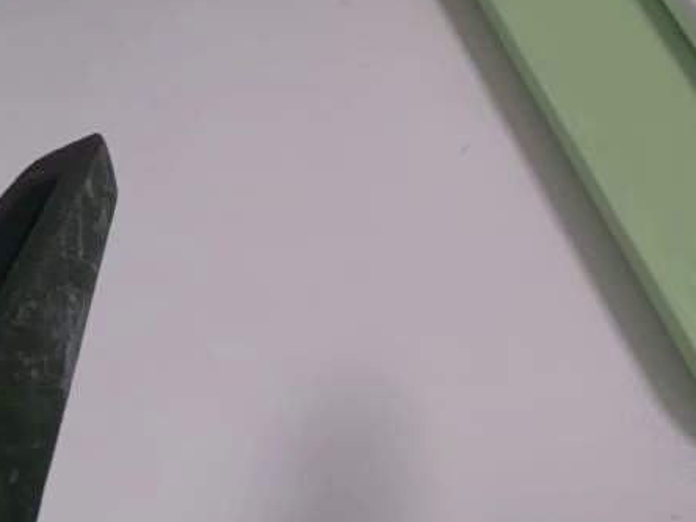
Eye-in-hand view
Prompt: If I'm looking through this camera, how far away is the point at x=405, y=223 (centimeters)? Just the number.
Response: 25.6

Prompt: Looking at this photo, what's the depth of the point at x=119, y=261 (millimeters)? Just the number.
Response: 254

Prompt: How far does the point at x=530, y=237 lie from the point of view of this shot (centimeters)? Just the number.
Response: 25.4

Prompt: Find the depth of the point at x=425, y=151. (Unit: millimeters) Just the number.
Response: 266

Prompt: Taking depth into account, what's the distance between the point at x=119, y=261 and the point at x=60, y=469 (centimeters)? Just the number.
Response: 5.3

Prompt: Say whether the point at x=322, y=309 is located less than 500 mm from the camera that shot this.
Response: yes

